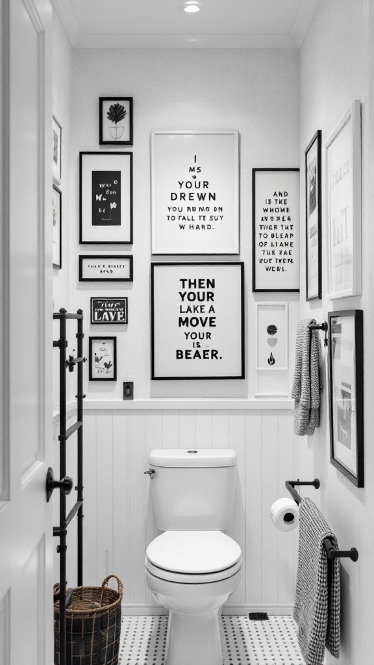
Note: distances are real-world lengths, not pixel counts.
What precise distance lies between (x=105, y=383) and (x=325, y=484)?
1099mm

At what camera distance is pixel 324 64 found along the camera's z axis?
206 cm

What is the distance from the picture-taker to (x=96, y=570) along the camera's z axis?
261 cm

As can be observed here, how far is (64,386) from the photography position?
1.87 meters

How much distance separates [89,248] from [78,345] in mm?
595

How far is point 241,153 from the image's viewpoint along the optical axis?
8.60ft

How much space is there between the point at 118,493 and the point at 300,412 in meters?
0.99

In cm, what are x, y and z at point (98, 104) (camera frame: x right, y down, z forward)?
(-41, -105, 261)

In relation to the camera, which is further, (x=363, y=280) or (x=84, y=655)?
(x=84, y=655)

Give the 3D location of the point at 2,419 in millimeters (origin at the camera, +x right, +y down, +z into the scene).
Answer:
(-325, 153, 993)

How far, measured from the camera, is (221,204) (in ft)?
8.60

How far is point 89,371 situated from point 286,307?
3.14 ft

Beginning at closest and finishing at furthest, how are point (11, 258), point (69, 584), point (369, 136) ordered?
point (11, 258), point (369, 136), point (69, 584)

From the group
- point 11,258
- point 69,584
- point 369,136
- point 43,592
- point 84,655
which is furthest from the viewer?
point 69,584

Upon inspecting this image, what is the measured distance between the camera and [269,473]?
2.62 m

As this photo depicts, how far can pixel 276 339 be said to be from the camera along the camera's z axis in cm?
263

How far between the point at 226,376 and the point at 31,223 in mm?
1574

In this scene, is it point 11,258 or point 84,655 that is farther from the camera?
point 84,655

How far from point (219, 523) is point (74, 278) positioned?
1.28 metres

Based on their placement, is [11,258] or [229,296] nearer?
[11,258]

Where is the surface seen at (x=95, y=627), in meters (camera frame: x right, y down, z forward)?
(-0.33, 1.06, 2.04)

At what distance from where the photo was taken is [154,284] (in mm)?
2619

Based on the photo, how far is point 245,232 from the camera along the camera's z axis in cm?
264
